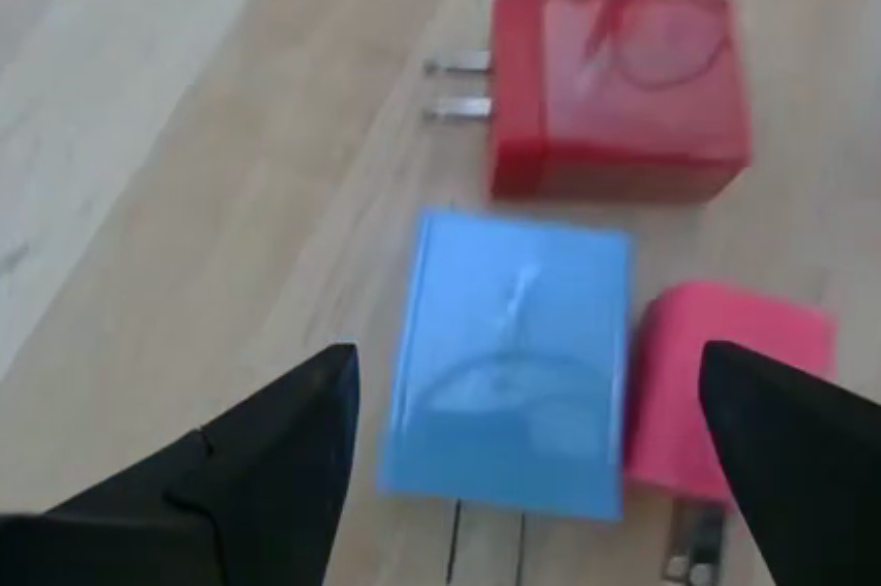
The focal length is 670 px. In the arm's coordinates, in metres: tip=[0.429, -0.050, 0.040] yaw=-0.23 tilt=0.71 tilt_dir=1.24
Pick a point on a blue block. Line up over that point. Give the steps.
Blue block: pixel (510, 368)
Where the gripper would land: (506, 385)
Gap right in the picture ≈ 0.001 m
Gap up in the picture ≈ 0.003 m
Picture right, in the arm's axes = (cos(yaw), sin(yaw)) = (cos(-0.23), sin(-0.23)) = (0.974, -0.228)
Picture up, in the arm's axes = (-sin(yaw), cos(yaw)) = (0.228, 0.974)
Move = gap right × picture right + gap up × picture up = 0.001 × (0.974, -0.228) + 0.003 × (0.228, 0.974) = (0.002, 0.003) m
Goal = tip + move = (0.429, -0.050) + (0.002, 0.003) = (0.431, -0.047) m
Distance to move = √(0.002² + 0.003²) = 0.004 m
Lined up before moving (within 0.02 m)? 0.004 < 0.02, so yes
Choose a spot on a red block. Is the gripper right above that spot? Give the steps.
Red block: pixel (615, 89)
Where the gripper would land: (506, 385)
Gap right in the picture ≈ 0.027 m
Gap up in the picture ≈ 0.068 m
Picture right, in the arm's axes = (cos(yaw), sin(yaw)) = (cos(-0.23), sin(-0.23)) = (0.974, -0.228)
Picture up, in the arm's axes = (-sin(yaw), cos(yaw)) = (0.228, 0.974)
Move = gap right × picture right + gap up × picture up = 0.027 × (0.974, -0.228) + 0.068 × (0.228, 0.974) = (0.042, 0.060) m
Goal = tip + move = (0.429, -0.050) + (0.042, 0.060) = (0.471, 0.010) m
Distance to move = √(0.042² + 0.060²) = 0.073 m
Lined up (within 0.02 m)? 0.073 ≥ 0.02, so no
